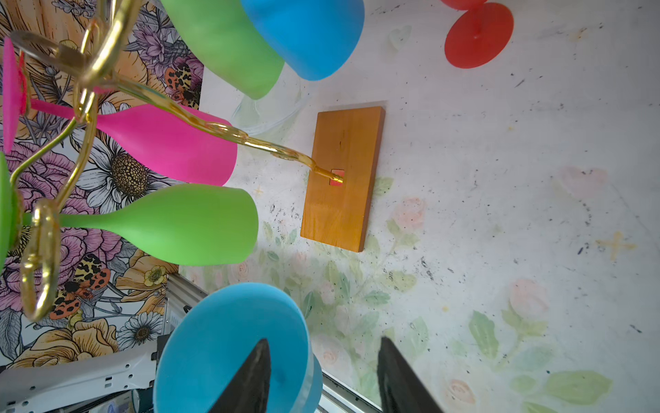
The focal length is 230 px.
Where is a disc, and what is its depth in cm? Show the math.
Location: (480, 33)
Opposite edges: (460, 17), (498, 54)
Apparent span = sqrt((498 - 460)**2 + (54 - 17)**2) = 53 px
Actual span ~ 7.2 cm
Distance = focal length * actual span / apparent span = 230 * 7.2 / 53 = 31.2 cm
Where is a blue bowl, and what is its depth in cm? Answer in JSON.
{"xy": [312, 30], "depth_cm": 17.3}
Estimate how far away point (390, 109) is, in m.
0.36
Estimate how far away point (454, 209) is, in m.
0.31
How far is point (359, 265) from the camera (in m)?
0.38
